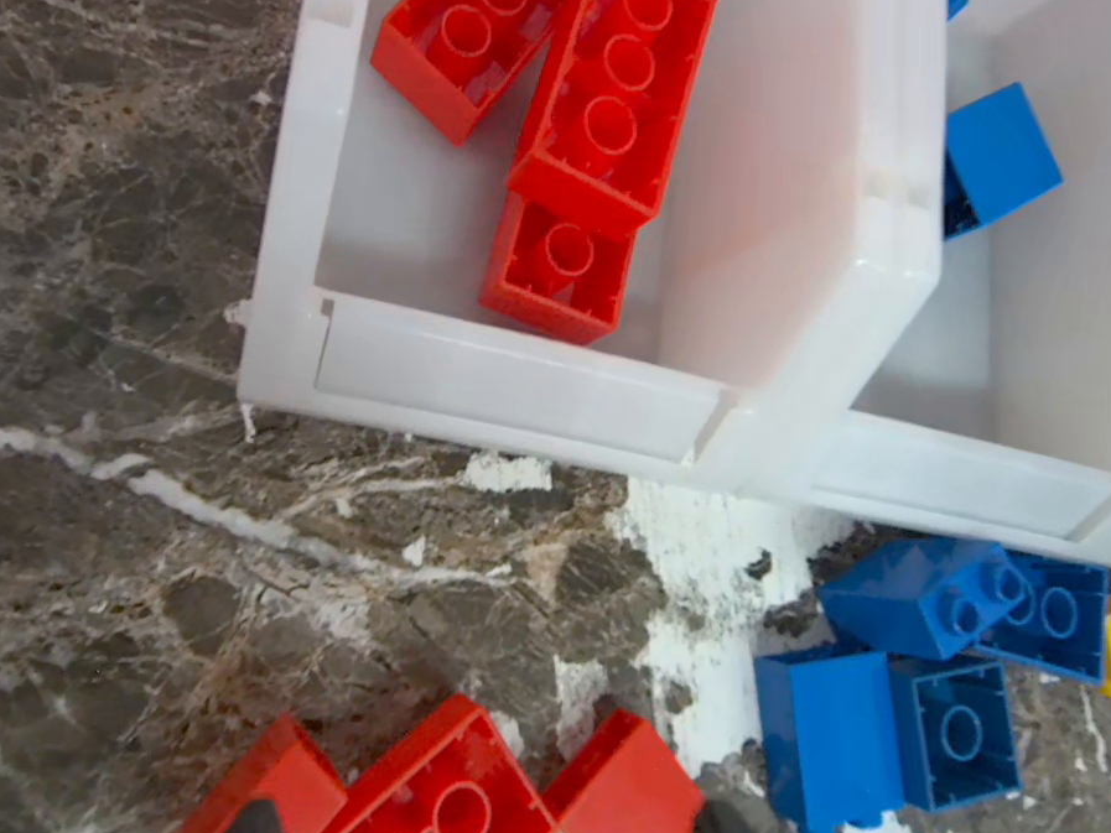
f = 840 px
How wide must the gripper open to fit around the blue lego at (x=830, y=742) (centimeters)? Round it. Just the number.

4

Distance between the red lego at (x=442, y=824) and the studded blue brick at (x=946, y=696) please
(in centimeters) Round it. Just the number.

15

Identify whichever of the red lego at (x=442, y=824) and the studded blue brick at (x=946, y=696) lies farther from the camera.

studded blue brick

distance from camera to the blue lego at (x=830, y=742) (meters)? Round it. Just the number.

0.22

